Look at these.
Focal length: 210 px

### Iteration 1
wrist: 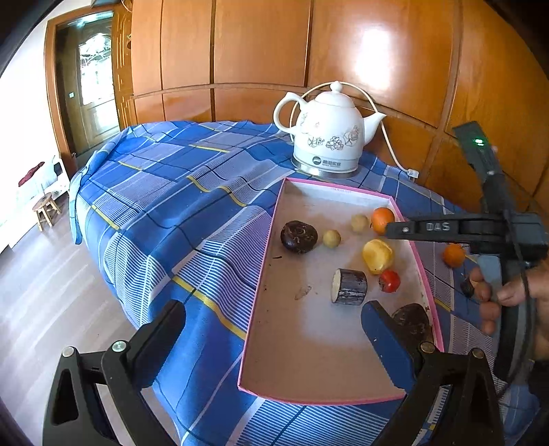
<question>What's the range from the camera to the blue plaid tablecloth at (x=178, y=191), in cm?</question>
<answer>32.7 centimetres.</answer>
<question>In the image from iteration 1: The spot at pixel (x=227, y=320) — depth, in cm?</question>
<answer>18.9 centimetres.</answer>
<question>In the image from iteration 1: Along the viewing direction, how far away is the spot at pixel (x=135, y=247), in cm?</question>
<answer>24.0 centimetres.</answer>

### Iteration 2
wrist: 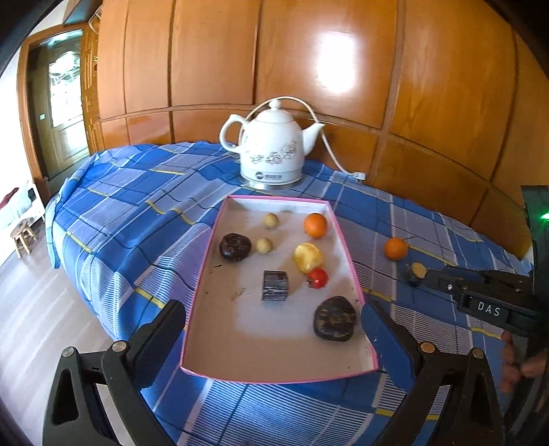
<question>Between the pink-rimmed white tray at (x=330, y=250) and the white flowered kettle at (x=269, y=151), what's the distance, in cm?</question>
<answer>23.6 centimetres.</answer>
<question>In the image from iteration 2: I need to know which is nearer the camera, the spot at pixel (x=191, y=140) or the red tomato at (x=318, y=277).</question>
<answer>The red tomato at (x=318, y=277).</answer>
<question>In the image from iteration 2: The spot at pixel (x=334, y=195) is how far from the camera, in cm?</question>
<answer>46.5 centimetres.</answer>

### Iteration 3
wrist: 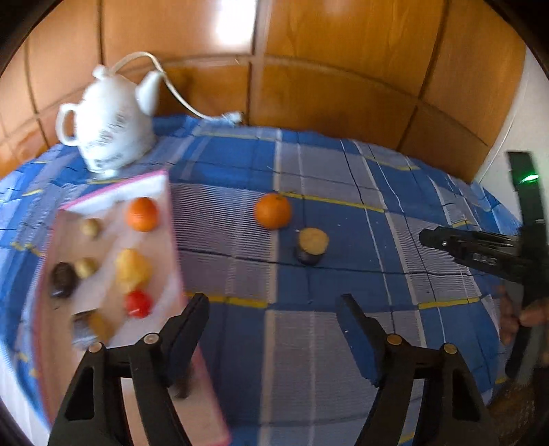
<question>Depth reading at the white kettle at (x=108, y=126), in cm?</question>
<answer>21.5 centimetres.</answer>
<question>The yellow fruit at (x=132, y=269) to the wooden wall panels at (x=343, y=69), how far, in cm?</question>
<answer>49.2 centimetres.</answer>
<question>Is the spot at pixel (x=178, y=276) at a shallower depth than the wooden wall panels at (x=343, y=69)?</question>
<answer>Yep.</answer>
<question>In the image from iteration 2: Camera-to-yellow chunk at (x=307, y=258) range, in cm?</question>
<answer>27.7 centimetres.</answer>
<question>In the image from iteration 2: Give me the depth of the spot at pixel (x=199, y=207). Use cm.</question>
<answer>39.0 centimetres.</answer>

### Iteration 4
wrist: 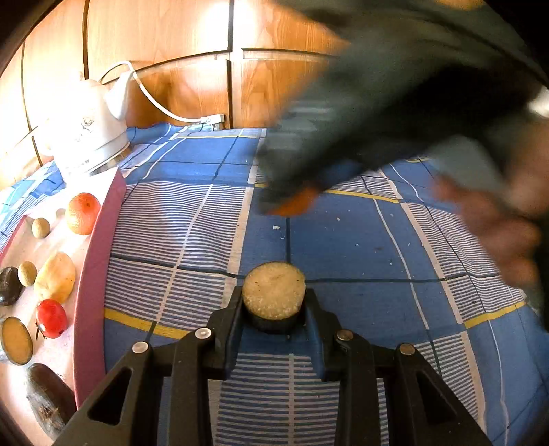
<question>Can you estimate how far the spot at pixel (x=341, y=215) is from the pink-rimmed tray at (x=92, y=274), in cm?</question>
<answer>20.5 centimetres.</answer>
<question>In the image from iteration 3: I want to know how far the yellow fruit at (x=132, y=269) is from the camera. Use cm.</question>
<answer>15.8 centimetres.</answer>
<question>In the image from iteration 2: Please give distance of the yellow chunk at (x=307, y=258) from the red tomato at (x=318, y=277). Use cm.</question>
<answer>3.3 centimetres.</answer>

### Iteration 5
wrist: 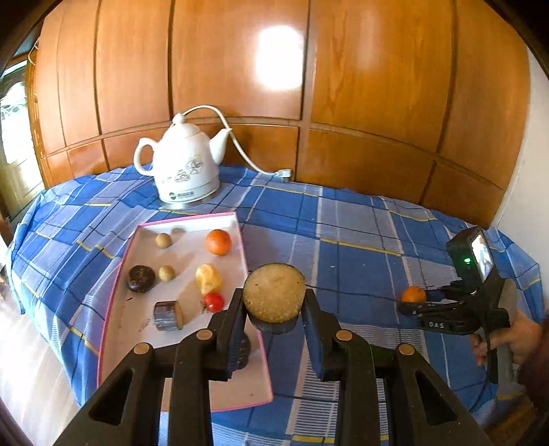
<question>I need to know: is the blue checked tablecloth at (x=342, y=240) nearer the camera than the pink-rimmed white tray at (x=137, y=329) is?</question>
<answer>Nope.</answer>
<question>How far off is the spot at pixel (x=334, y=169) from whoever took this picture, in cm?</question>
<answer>53.0 centimetres.</answer>
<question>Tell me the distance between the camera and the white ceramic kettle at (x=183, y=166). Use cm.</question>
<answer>37.4 centimetres.</answer>
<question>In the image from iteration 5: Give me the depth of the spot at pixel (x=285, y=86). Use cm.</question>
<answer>41.2 centimetres.</answer>

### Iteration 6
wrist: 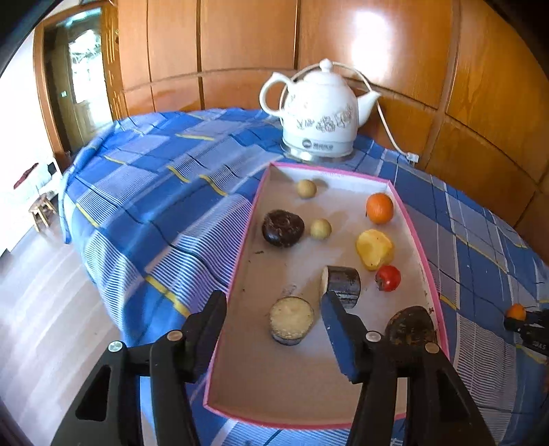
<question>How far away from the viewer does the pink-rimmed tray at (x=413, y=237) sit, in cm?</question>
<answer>20.5 centimetres.</answer>
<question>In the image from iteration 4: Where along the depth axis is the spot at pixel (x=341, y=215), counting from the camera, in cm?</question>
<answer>18.7 centimetres.</answer>
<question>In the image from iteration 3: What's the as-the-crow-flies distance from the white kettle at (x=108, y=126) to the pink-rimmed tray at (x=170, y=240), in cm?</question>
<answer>23.9 centimetres.</answer>
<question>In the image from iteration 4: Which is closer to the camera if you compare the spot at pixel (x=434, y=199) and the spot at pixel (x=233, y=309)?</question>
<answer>The spot at pixel (x=233, y=309).</answer>
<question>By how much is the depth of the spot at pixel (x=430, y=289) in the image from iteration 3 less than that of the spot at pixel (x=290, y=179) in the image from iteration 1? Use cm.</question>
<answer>11.4 centimetres.</answer>
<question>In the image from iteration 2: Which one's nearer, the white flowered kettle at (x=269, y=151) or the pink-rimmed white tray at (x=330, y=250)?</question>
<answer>The pink-rimmed white tray.</answer>
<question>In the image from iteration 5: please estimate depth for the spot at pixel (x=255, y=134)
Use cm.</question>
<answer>50.6 centimetres.</answer>
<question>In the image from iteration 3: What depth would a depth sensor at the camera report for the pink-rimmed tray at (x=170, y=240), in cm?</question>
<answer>17.9 centimetres.</answer>
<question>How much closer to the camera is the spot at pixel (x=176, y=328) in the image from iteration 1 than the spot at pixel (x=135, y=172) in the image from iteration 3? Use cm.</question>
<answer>19.3 centimetres.</answer>
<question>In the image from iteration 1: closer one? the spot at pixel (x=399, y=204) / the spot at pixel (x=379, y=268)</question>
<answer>The spot at pixel (x=379, y=268).</answer>
